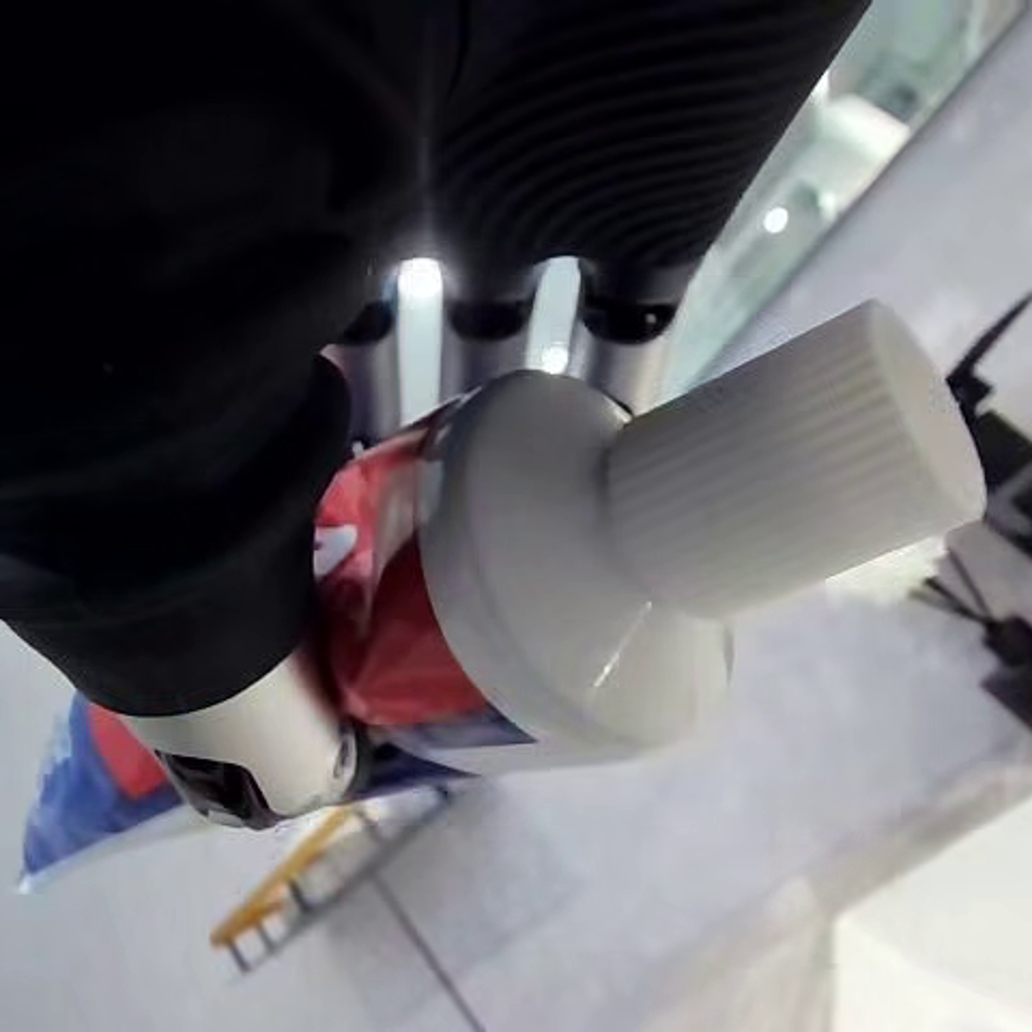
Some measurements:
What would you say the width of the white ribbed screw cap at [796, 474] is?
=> 2.9 cm
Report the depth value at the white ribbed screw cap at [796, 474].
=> 7.5 cm
